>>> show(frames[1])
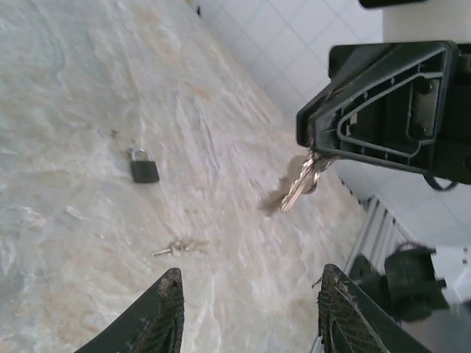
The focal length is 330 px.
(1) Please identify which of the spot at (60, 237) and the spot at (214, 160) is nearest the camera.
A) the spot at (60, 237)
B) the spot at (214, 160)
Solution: A) the spot at (60, 237)
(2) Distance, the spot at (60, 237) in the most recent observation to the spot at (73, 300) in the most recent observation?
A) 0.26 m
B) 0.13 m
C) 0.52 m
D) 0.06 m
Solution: D) 0.06 m
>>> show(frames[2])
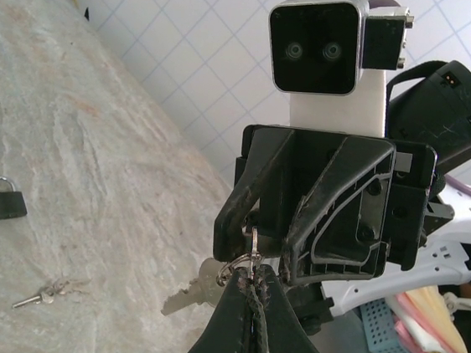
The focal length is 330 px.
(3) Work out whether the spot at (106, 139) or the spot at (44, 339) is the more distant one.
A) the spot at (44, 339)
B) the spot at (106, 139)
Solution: B) the spot at (106, 139)
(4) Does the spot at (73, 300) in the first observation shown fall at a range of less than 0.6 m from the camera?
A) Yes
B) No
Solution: A) Yes
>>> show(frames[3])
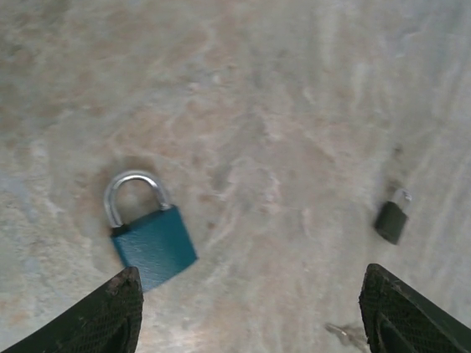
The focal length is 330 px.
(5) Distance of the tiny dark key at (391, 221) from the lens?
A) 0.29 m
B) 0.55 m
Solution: A) 0.29 m
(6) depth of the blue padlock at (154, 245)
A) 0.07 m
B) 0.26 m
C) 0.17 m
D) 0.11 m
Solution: C) 0.17 m
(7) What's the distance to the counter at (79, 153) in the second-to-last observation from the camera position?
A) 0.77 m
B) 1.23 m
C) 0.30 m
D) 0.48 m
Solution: D) 0.48 m
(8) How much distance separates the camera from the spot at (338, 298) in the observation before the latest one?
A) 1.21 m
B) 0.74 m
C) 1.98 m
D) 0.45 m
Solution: D) 0.45 m
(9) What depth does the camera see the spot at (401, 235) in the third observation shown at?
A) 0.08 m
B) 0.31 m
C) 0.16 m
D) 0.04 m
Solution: B) 0.31 m
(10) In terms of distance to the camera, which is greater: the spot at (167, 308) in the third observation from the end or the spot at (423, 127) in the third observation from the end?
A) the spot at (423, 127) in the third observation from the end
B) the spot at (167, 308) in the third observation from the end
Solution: A) the spot at (423, 127) in the third observation from the end
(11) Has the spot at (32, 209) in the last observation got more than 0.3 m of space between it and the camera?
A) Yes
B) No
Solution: B) No
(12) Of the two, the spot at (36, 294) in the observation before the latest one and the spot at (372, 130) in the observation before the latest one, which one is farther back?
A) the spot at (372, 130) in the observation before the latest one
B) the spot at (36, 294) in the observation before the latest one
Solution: B) the spot at (36, 294) in the observation before the latest one
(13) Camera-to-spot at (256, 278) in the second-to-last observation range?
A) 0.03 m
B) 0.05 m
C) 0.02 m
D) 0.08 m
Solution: D) 0.08 m
